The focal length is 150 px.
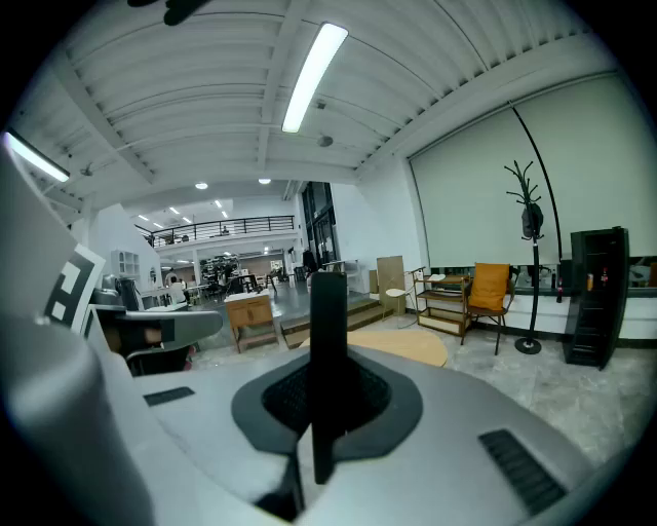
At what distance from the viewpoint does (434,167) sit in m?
1.85

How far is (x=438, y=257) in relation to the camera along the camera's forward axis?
6.822 feet

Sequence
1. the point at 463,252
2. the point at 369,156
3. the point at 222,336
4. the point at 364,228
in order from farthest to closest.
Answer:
the point at 364,228 → the point at 369,156 → the point at 222,336 → the point at 463,252

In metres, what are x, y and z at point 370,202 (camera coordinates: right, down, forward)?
(0.794, -1.286, 2.998)

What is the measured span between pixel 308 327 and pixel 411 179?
2895mm

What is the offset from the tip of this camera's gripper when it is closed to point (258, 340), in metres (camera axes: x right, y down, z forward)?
(-1.037, 1.019, 1.849)

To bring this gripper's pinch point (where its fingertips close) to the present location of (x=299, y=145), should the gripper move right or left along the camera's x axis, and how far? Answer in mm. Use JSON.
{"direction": "left", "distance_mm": 504}

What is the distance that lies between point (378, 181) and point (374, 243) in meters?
1.24

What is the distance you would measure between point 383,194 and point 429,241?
1.20 metres

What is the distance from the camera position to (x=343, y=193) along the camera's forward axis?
3813 millimetres

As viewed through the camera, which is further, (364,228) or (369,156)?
(364,228)

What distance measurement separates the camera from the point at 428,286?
218.9 cm

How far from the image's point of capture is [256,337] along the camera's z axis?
2.04 meters

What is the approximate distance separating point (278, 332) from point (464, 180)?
11.626 ft

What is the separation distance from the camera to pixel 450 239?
188.4 cm

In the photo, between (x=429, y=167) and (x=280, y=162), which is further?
(x=280, y=162)

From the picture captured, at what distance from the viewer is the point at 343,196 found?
150.86 inches

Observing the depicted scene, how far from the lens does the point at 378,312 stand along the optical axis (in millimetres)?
2553

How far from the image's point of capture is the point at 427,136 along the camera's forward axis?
165.3 cm

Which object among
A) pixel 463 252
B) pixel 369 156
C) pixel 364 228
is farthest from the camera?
pixel 364 228

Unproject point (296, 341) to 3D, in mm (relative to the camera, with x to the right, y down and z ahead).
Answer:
(-467, 1010, 1897)

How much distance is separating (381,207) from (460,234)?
1474mm

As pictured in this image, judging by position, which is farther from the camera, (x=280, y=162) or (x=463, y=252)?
(x=280, y=162)

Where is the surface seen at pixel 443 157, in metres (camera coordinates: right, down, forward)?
(1.633, -1.565, 1.675)

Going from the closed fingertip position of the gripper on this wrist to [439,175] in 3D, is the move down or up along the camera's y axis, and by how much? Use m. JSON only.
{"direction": "up", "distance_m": 1.387}

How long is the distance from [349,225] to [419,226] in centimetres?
188.5

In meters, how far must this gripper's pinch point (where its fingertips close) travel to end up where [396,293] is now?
2.40
